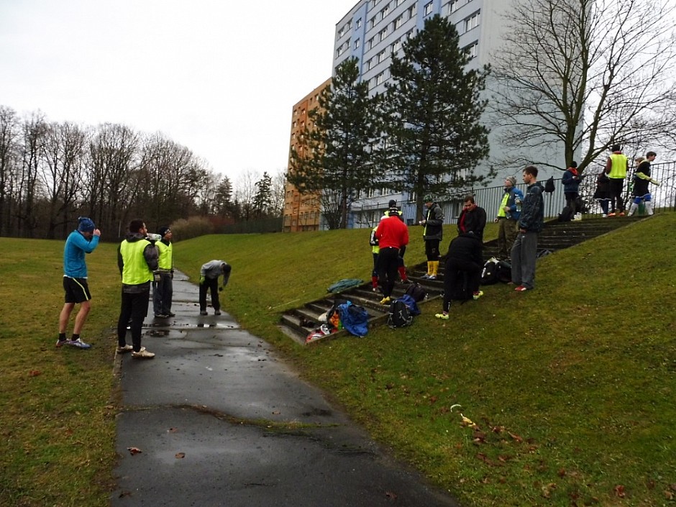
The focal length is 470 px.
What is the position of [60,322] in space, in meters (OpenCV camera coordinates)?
(-4.22, 1.05, 7.17)

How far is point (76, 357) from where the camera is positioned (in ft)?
22.4

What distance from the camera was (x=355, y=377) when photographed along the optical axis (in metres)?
6.55

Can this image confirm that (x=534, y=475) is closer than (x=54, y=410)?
Yes

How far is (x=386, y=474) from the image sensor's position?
387 cm

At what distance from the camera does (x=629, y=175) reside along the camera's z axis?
49.9 ft

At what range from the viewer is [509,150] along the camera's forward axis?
31.7 metres

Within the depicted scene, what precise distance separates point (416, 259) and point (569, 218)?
4443 millimetres

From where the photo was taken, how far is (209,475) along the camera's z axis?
11.9 ft

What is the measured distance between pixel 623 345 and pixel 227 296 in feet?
39.4

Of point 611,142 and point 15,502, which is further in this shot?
point 611,142

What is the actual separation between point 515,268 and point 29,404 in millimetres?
7459

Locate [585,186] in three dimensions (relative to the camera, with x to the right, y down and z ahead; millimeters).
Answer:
(10358, -2804, 19734)

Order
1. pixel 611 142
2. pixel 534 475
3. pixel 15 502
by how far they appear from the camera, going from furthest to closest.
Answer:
pixel 611 142
pixel 534 475
pixel 15 502

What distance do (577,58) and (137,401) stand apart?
2383 cm

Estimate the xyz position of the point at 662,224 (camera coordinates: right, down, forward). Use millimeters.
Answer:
(7072, -642, 10250)

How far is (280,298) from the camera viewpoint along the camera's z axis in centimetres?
1365

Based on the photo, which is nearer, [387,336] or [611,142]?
[387,336]

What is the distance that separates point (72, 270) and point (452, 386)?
5.78 m

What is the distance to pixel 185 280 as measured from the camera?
21.4m

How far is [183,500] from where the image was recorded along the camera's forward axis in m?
3.25

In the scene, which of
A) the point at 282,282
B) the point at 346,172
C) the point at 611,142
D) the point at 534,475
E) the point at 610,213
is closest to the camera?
the point at 534,475

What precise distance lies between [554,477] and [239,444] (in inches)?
105
